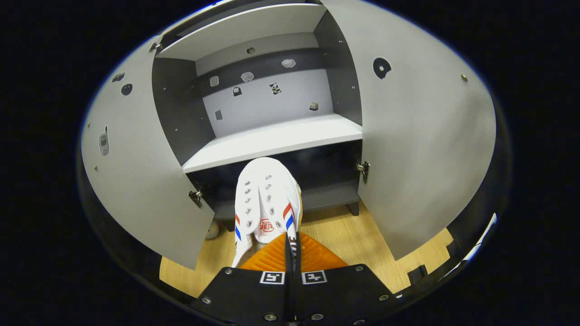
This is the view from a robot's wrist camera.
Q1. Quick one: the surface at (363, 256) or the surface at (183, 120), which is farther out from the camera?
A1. the surface at (183, 120)

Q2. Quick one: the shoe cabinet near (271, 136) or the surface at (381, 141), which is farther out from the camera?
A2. the shoe cabinet near (271, 136)

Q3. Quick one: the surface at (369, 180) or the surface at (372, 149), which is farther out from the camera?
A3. the surface at (369, 180)

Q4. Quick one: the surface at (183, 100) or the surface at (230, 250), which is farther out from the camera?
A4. the surface at (230, 250)

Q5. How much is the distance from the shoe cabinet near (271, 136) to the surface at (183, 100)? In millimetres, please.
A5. 339mm

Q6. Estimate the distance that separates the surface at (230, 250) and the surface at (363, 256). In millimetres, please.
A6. 434mm

